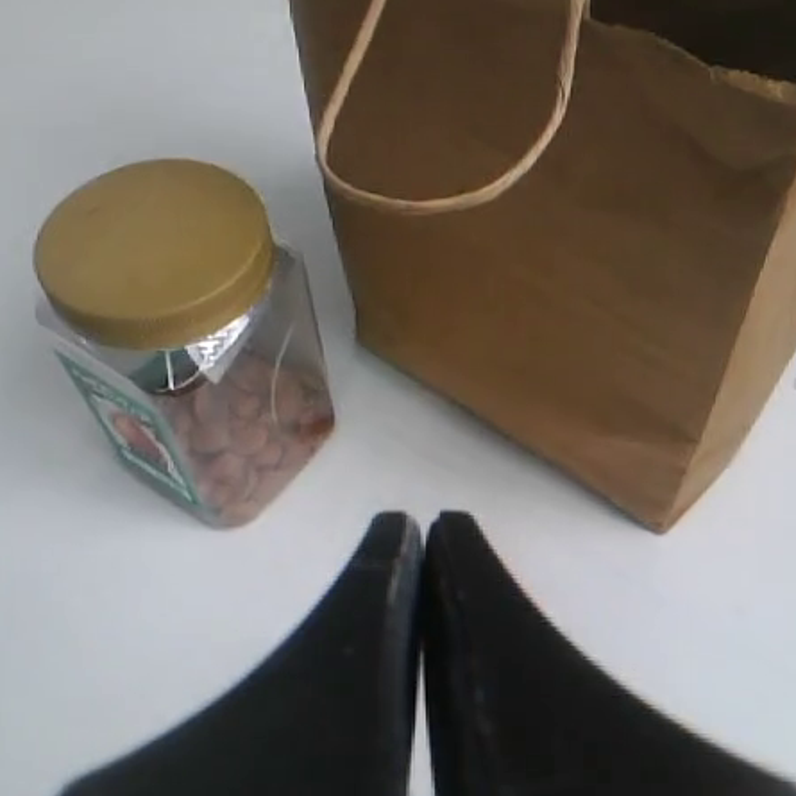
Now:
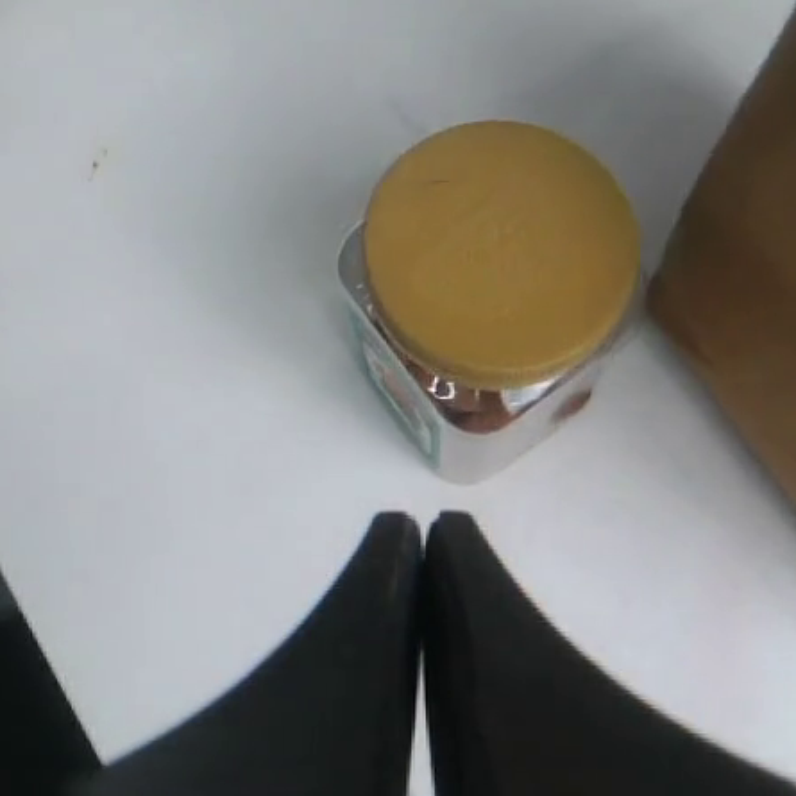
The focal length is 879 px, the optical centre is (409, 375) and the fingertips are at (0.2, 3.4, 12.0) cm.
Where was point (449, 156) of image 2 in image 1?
[97, 194]
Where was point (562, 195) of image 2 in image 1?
[195, 189]
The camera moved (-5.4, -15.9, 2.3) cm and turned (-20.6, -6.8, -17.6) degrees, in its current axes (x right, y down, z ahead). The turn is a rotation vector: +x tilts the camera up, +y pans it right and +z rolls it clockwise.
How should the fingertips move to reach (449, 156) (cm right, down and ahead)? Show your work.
In image 1: (97, 194)
Lens distortion: small
With the camera's turn undone = (97, 194) rotated by (20.6, 6.8, 17.6) degrees = (297, -250)
Parallax in y = -250 - 156 = -406 px
Pixels from centre = -250 - 375 = -625 px
Depth = (focal length * move down - pixels from centre * move ahead) / parallax = (879 * (-15.9) - (-625) * 2.3) / (-406) = (-13976.1 - (-1437.5)) / (-406) = -12538.6 / (-406) = 30.9 cm
Right of the camera = (x - centre x) * depth / focal length = (449 - 409) * 30.9 / 879 = 1.4 cm
Down from the camera = (y - centre y) * depth / focal length = (156 - 375) * 30.9 / 879 = -7.7 cm
From the fingertips = (right, down, depth) - fingertips = (1.4, -7.7, 30.9) - (0.2, 3.4, 12.0) = (1.2, -11.1, 18.9) cm
Would closing now pinch that exact spot? no
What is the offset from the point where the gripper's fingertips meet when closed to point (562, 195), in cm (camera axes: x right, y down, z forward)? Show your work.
In image 1: (195, 189)
Lens distortion: small
With the camera's turn undone = (195, 189) rotated by (20.6, 6.8, 17.6) degrees = (405, -226)
Parallax in y = -226 - 195 = -421 px
Pixels from centre = -226 - 375 = -601 px
Depth = (focal length * move down - pixels from centre * move ahead) / parallax = (879 * (-15.9) - (-601) * 2.3) / (-421) = (-13976.1 - (-1382.3)) / (-421) = -12593.8 / (-421) = 29.9 cm
Right of the camera = (x - centre x) * depth / focal length = (562 - 409) * 29.9 / 879 = 5.2 cm
Down from the camera = (y - centre y) * depth / focal length = (195 - 375) * 29.9 / 879 = -6.1 cm
From the fingertips = (right, down, depth) - fingertips = (5.2, -6.1, 29.9) - (0.2, 3.4, 12.0) = (5.0, -9.5, 17.9) cm
Would closing now pinch that exact spot? no
